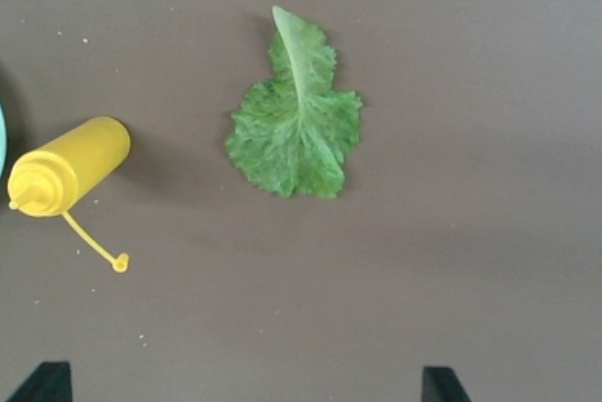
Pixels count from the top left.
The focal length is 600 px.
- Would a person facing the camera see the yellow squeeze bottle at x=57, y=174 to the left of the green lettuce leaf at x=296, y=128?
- No.
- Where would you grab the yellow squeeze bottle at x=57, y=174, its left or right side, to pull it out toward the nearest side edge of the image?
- Left.
